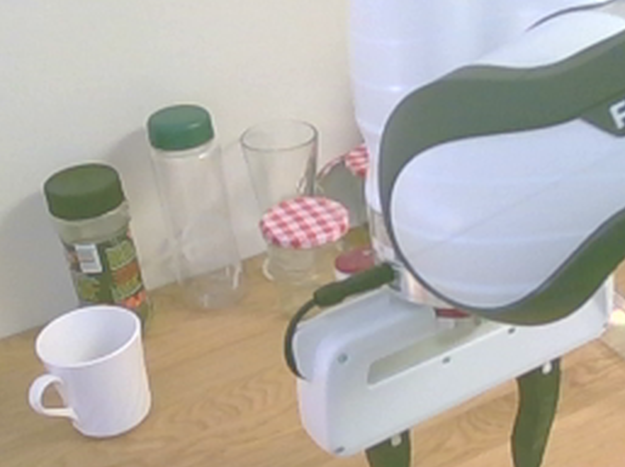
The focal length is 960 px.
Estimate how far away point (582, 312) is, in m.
0.569
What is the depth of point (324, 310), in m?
0.485
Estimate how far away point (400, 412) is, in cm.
52.6
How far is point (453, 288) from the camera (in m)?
0.357
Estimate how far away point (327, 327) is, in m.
0.493
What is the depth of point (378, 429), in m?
0.523
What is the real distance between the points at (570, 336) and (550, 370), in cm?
2.7
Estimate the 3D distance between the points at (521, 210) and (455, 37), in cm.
12.7
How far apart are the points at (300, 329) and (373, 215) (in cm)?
6.9
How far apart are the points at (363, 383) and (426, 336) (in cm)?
4.4
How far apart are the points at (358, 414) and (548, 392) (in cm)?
14.4
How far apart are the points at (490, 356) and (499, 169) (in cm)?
23.0
